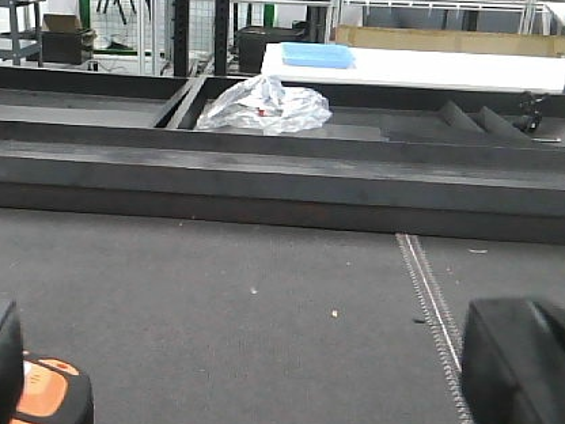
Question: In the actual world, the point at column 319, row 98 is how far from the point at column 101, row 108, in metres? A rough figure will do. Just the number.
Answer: 0.56

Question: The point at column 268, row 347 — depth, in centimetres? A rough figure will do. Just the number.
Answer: 67

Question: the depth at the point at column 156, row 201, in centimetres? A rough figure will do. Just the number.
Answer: 91

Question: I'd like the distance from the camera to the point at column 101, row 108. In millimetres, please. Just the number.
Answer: 1684

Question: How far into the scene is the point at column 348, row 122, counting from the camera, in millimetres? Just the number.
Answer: 1717

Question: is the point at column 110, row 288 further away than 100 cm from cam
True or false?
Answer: False.

